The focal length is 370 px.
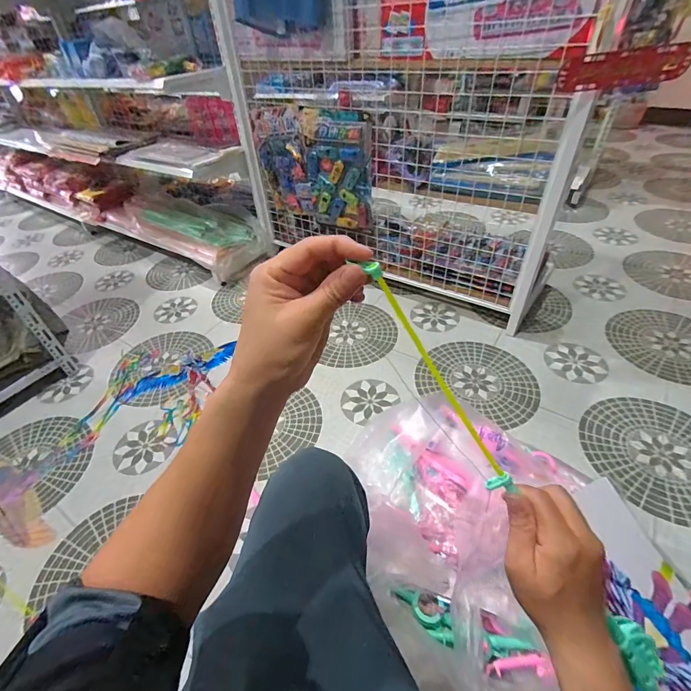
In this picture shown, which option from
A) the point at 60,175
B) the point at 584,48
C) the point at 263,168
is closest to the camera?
the point at 584,48

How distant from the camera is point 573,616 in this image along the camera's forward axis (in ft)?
1.01

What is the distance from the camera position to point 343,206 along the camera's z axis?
4.678ft

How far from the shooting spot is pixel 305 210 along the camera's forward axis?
1.56 metres

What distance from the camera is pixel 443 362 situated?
129.3cm

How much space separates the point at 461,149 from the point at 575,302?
2.480 ft

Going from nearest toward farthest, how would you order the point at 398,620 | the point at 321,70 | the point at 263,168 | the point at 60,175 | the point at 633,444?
the point at 398,620 < the point at 633,444 < the point at 321,70 < the point at 263,168 < the point at 60,175

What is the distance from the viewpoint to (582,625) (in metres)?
0.31

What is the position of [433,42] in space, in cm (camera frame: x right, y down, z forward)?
(23.4, -80.9, 99.7)

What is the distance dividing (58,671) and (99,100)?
272.9cm

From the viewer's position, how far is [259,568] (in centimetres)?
44.9

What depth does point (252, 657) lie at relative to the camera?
396 mm

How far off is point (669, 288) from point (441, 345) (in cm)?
95.5

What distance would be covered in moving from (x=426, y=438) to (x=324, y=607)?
1.954 ft

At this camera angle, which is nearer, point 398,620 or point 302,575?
point 302,575

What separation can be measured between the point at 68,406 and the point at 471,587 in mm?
1328

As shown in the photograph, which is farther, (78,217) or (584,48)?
(78,217)

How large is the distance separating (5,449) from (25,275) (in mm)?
1124

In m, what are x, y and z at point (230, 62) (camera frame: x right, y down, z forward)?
(-0.417, -1.028, 1.329)

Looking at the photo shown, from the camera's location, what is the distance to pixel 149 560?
0.29m

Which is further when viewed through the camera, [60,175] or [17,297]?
[60,175]

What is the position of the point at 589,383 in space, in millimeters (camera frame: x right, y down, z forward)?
(758, 117, 1194)

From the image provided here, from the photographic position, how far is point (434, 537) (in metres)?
0.82
